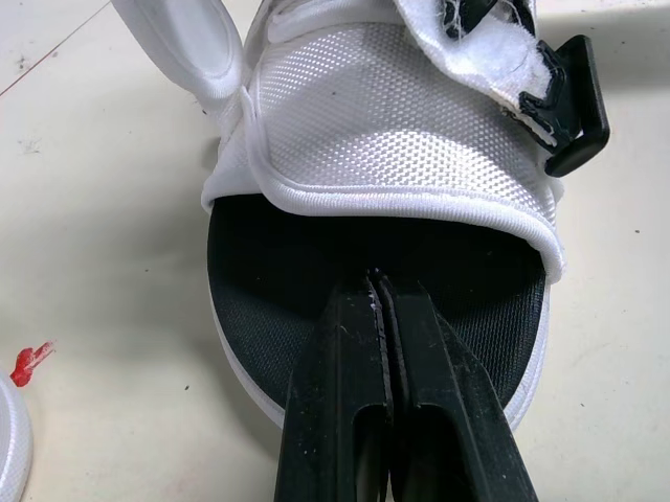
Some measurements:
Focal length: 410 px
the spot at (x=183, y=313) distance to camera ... 11.4 centimeters.
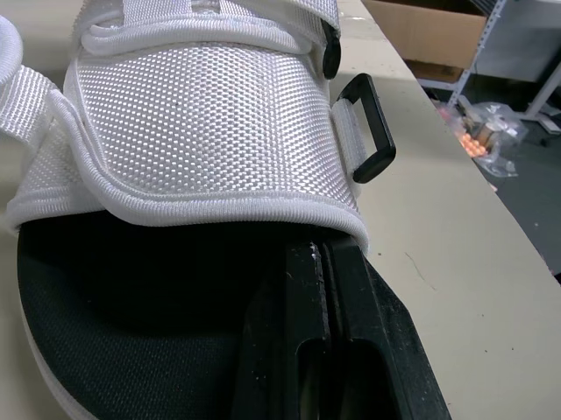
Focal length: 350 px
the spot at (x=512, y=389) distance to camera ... 10.7 centimeters.
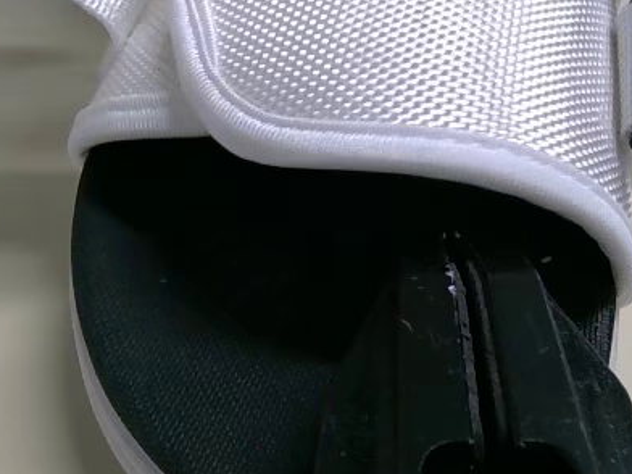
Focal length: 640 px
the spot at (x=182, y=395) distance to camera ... 9.5 centimeters.
